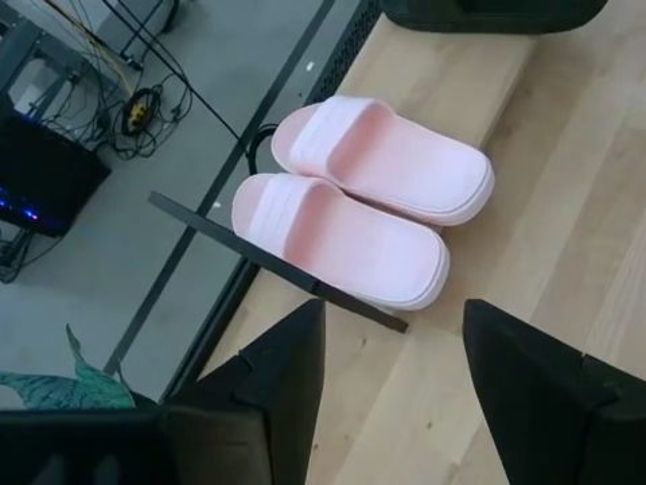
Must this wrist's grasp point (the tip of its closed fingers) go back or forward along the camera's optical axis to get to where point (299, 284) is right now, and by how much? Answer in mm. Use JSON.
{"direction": "forward", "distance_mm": 182}

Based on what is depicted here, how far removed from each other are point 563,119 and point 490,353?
426mm

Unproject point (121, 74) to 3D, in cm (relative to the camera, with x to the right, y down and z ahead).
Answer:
(-108.1, -90.5, 244.1)

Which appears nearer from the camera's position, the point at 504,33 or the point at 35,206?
the point at 504,33

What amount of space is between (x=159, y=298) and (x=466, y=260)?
1.677 m

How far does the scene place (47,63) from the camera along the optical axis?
2.364 metres

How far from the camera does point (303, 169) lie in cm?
43.4

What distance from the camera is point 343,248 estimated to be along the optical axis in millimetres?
408

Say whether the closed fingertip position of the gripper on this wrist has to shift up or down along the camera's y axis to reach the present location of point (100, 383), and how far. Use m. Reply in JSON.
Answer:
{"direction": "down", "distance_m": 0.087}

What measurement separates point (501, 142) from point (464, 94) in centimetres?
6.3

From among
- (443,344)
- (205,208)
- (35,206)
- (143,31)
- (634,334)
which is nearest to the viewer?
(634,334)

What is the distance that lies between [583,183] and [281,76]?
1.794 meters

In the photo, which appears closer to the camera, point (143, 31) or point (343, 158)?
point (343, 158)

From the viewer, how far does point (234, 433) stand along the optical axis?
0.163ft

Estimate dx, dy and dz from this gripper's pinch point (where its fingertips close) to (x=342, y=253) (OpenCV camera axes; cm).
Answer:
(0.0, -0.9, 29.9)

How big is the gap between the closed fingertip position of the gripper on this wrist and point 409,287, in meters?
0.258

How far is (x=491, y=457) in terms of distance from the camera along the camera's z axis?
1.159 ft

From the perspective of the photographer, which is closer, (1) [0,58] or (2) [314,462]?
(2) [314,462]

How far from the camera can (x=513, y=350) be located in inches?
2.97

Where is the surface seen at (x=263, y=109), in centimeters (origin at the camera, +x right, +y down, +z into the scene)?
(-26.2, -58.8, 196.5)

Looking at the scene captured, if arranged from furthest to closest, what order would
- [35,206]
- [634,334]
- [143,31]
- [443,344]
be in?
1. [143,31]
2. [35,206]
3. [443,344]
4. [634,334]

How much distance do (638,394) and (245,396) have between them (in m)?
0.055

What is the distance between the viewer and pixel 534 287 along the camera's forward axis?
15.03 inches

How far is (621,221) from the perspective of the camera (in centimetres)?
36.5

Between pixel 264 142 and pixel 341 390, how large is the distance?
1.331 m

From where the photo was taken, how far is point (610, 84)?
0.415 meters

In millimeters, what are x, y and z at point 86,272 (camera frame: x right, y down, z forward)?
(-1119, 145, 2159)
